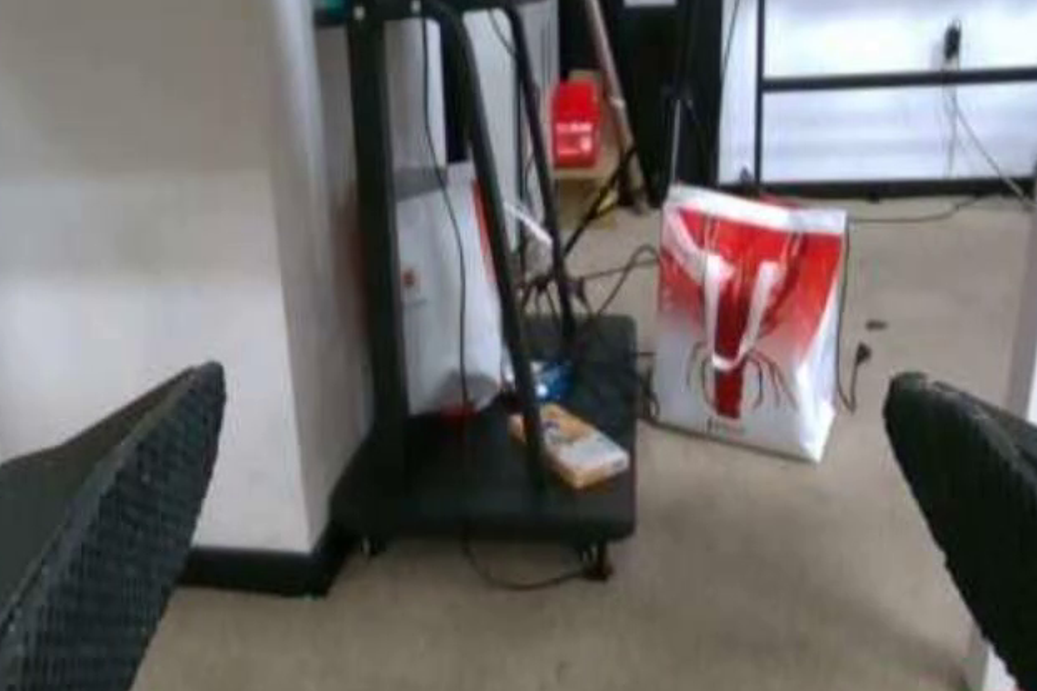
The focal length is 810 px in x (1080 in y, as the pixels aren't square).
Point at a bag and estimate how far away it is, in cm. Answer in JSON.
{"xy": [748, 271], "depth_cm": 123.5}
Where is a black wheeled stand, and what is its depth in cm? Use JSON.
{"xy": [427, 474], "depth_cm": 112.8}
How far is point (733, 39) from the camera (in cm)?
266.8
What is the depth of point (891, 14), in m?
2.594
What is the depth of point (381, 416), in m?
1.086
